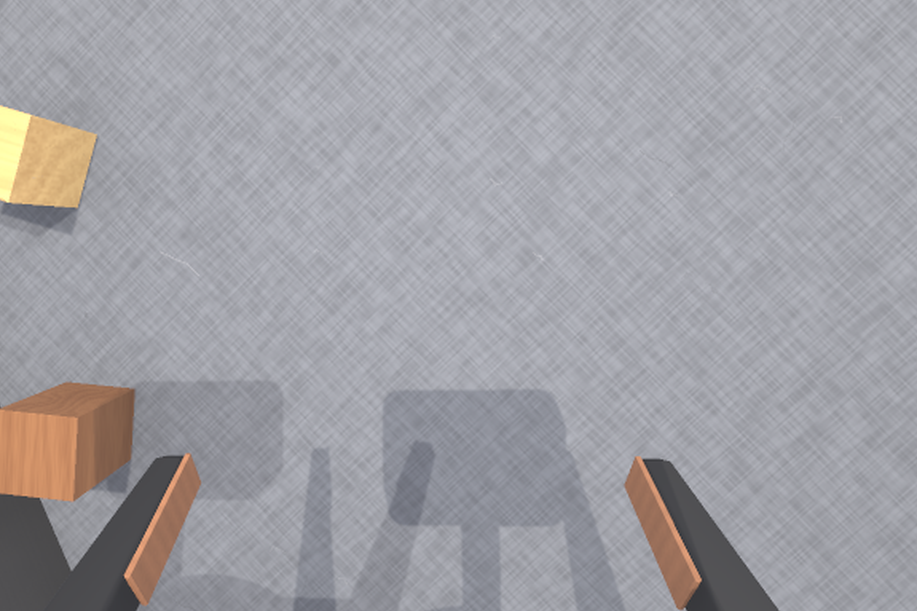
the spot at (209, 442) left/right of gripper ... Left.
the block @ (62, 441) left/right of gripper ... Left.
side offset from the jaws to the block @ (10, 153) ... 6.4 inches left.
